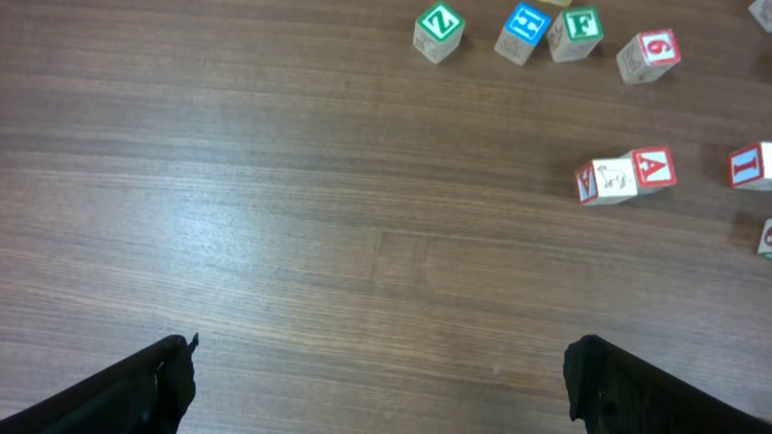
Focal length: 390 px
> Figure out the distance from the fingertips to the red-faced cube at column 653, row 160. [metres]
Around 0.296 m to the red-faced cube at column 653, row 160.
> What is the separation between the fingertips and the pale picture cube at column 647, row 58 (metres)?
Around 0.345 m, I'd say.
